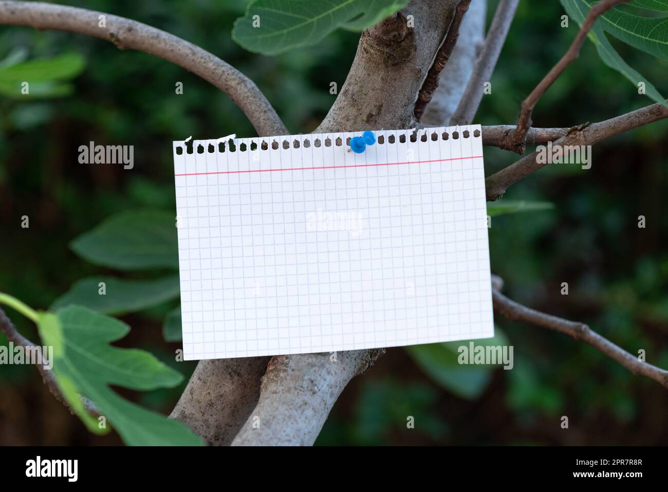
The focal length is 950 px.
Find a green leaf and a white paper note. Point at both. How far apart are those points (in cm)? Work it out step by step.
Green leaf: at (106, 371), depth: about 41.4 cm
White paper note: at (331, 243), depth: about 47.2 cm
Gap across the image: about 11.3 cm
Depth gap = 47.2 - 41.4 = 5.8 cm
Total distance = sqrt(gap across the image^2 + depth gap^2) = sqrt(11.3^2 + 5.8^2) = 12.7 cm
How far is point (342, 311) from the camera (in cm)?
47.4
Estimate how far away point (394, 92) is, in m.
0.478
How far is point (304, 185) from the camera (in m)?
0.469
